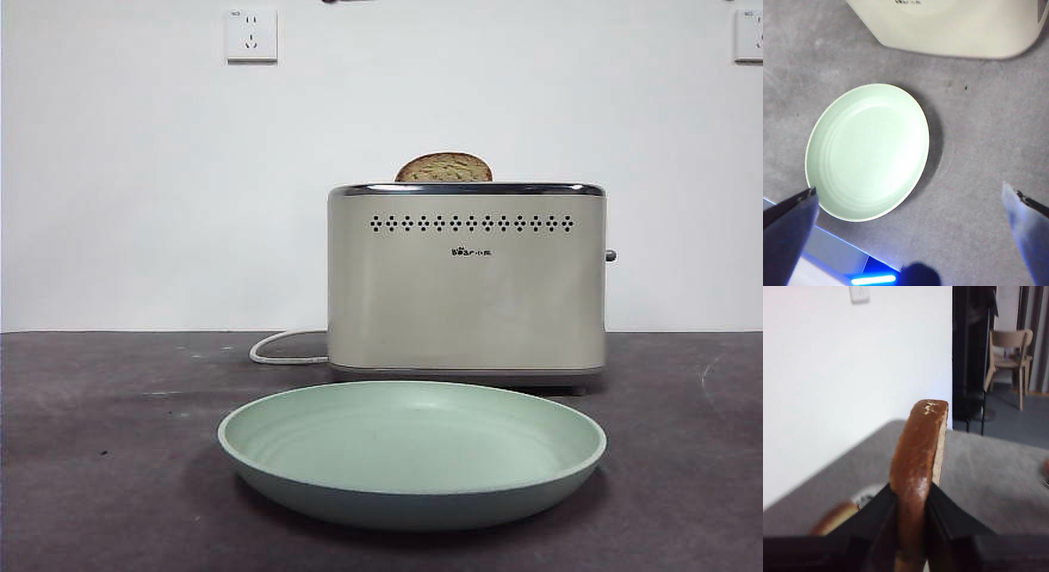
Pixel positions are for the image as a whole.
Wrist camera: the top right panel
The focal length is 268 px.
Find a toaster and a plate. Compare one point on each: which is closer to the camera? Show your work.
Toaster: at (957, 30), depth: about 31.2 cm
Plate: at (866, 149), depth: about 39.5 cm
Compare the depths: 31.2 < 39.5
Answer: toaster
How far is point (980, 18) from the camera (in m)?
0.283
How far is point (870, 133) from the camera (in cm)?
40.0
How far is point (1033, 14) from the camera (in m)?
0.287
